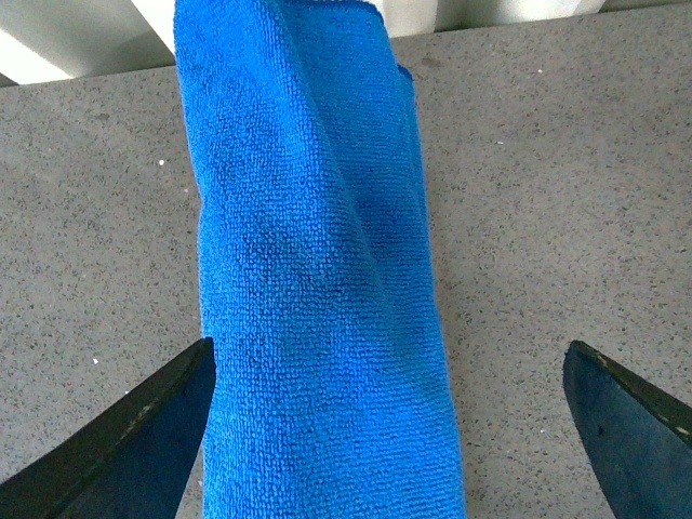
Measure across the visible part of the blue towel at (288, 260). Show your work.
Real span ~ 9.7 cm
Endpoints: (198, 266), (429, 252)
Span in the image = sqrt((429 - 198)**2 + (266 - 252)**2) = 231 px
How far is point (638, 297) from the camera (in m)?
0.297
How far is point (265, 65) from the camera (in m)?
0.175
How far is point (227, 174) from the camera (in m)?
0.172
